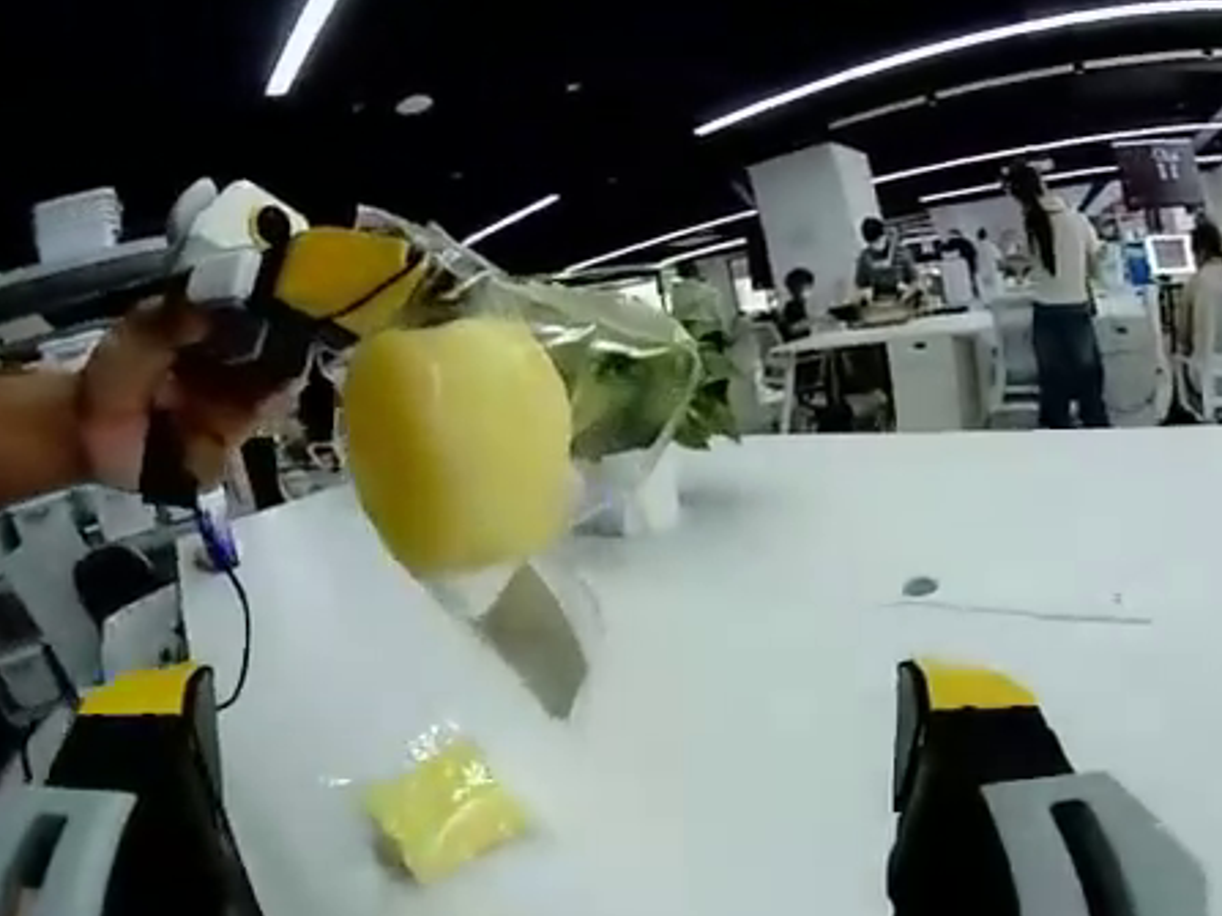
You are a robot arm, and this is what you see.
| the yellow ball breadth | 6.3 centimeters |
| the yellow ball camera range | 14.3 centimeters |
